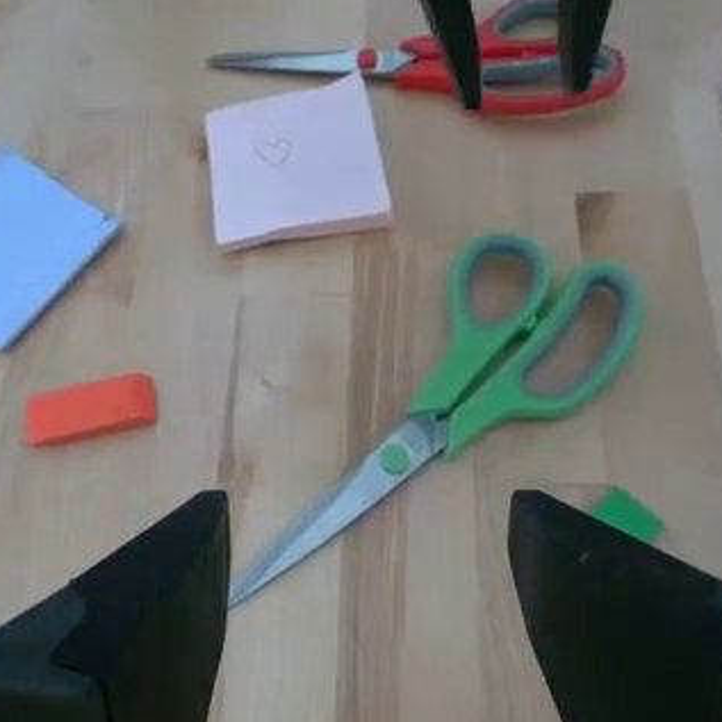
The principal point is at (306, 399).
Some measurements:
pos of the red eraser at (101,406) relative to cam, x right, y down, z forward, in centimeters
[-7.9, 0.3, 28.5]
Using the camera axes x right, y down, z forward, what are the x, y, z coordinates of the pink notepad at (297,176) in centimeters?
[-0.4, -9.6, 31.8]
